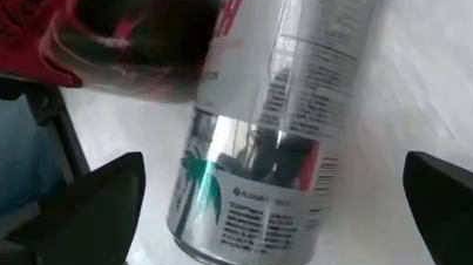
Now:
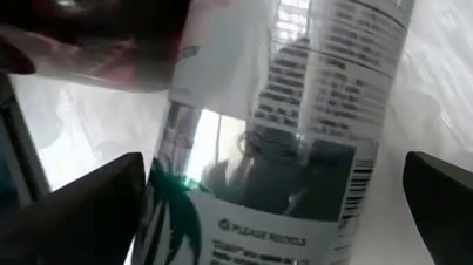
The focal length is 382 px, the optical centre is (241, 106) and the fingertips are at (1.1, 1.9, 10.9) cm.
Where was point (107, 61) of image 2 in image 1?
[153, 82]
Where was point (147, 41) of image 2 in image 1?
[177, 68]
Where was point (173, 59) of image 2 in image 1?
[197, 80]
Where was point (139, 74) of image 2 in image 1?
[171, 91]
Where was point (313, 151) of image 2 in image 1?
[296, 144]
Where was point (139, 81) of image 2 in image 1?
[171, 96]
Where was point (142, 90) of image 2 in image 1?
[173, 102]
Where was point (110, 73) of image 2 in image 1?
[154, 90]
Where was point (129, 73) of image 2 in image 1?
[166, 90]
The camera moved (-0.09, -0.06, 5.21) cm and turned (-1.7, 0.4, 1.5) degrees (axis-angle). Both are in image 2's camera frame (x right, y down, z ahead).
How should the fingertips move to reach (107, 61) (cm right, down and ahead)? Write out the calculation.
Match in image 1: (153, 82)
Lens distortion: small
Without the rotation = (153, 82) rotated by (1.7, -0.4, -1.5) degrees = (149, 73)
Disparity in x = 149 - 107 = 42 px
Pixels from centre = 149 - 241 = -92 px
Depth = (focal length × move right - pixels from centre × move ahead) / disparity = (382 × (-0.09) - (-92) × 5.21) / 42 = (-34.38 - (-479.32)) / 42 = 444.94 / 42 = 10.6 cm
Right of the camera = (x - centre x) × depth / focal length = (107 - 241) × 10.6 / 382 = -3.7 cm
Down from the camera = (y - centre y) × depth / focal length = (61 - 106) × 10.6 / 382 = -1.2 cm
Offset = (right, down, depth) - fingertips = (-3.7, -1.2, 10.6) - (1.1, 1.9, 10.9) = (-4.8, -3.1, -0.3) cm
Between the fingers? no
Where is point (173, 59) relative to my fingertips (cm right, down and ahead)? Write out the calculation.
Match in image 1: (197, 80)
Lens distortion: small
Without the rotation = (197, 80) rotated by (1.7, -0.4, -1.5) degrees = (193, 70)
Disparity in x = 193 - 173 = 20 px
Pixels from centre = 193 - 241 = -48 px
Depth = (focal length × move right - pixels from centre × move ahead) / disparity = (382 × (-0.09) - (-48) × 5.21) / 20 = (-34.38 - (-250.08)) / 20 = 215.7 / 20 = 10.8 cm
Right of the camera = (x - centre x) × depth / focal length = (173 - 241) × 10.8 / 382 = -1.9 cm
Down from the camera = (y - centre y) × depth / focal length = (59 - 106) × 10.8 / 382 = -1.3 cm
Offset = (right, down, depth) - fingertips = (-1.9, -1.3, 10.8) - (1.1, 1.9, 10.9) = (-3.0, -3.2, -0.1) cm
Between the fingers? no
